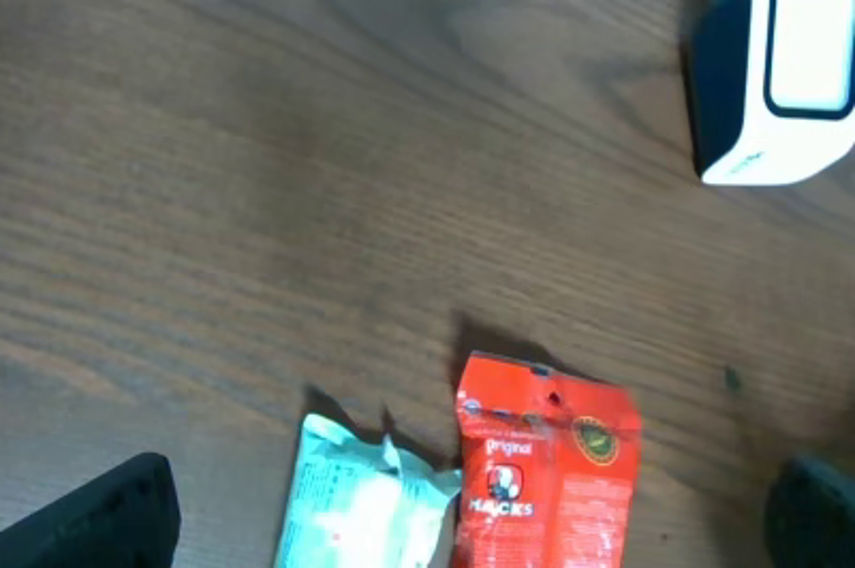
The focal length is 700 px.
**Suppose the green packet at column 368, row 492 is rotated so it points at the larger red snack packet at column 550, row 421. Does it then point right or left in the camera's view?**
right

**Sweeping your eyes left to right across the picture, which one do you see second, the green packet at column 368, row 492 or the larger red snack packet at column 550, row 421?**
the larger red snack packet

